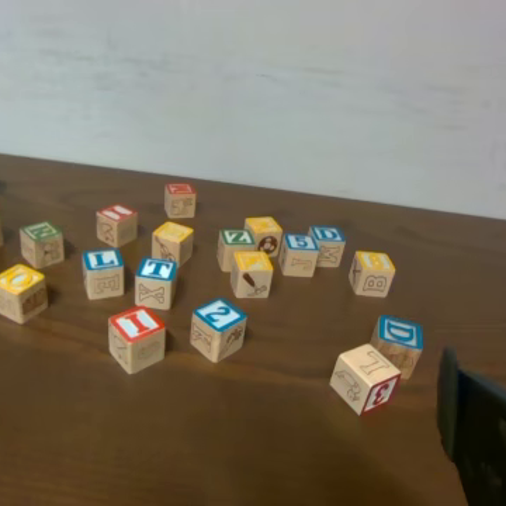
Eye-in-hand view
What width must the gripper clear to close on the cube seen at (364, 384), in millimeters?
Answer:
Roughly 45 millimeters.
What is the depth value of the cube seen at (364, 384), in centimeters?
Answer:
Roughly 29.3 centimeters.
